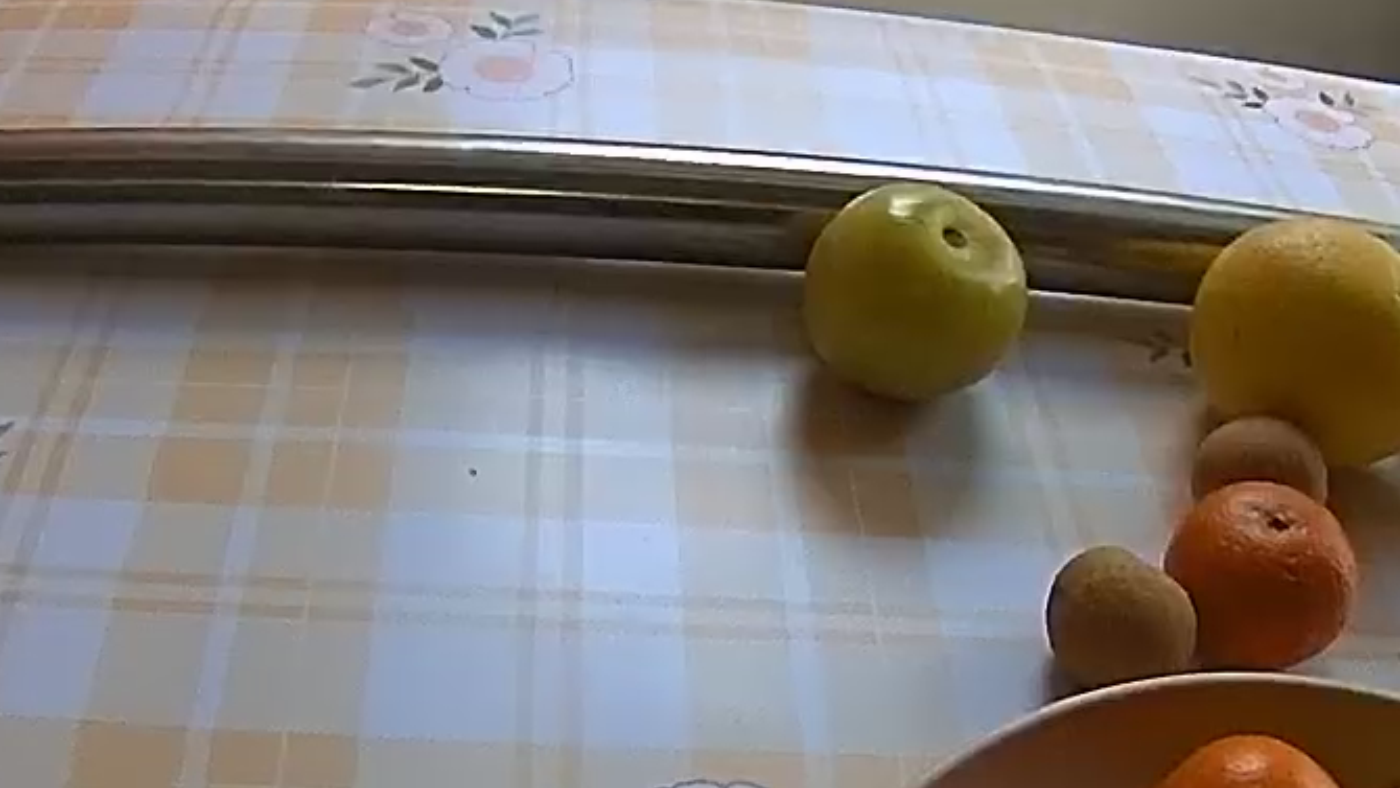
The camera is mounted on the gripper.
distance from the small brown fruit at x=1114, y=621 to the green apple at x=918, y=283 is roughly 8.4 cm
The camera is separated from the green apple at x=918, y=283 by 31.5 cm.
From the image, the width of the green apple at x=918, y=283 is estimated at 4.7 cm.
